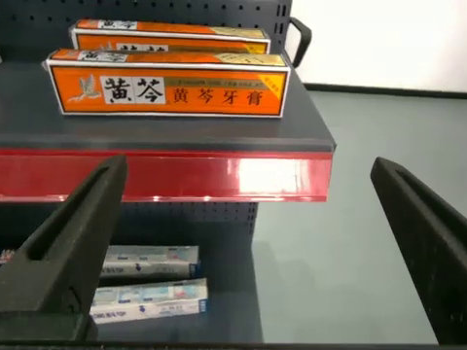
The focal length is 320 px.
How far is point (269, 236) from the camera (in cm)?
143.7
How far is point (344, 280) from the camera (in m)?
1.342
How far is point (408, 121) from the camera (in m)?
2.297
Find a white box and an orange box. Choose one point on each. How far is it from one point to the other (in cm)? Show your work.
White box: pixel (154, 300), depth ≈ 55.8 cm
Orange box: pixel (125, 35), depth ≈ 30.4 cm
Difference across the image ≈ 35.8 cm
Depth difference = 55.8 - 30.4 = 25.4 cm
Total distance = √(difference across the image² + depth difference²) = √(35.8² + 25.4²) = 43.9 cm
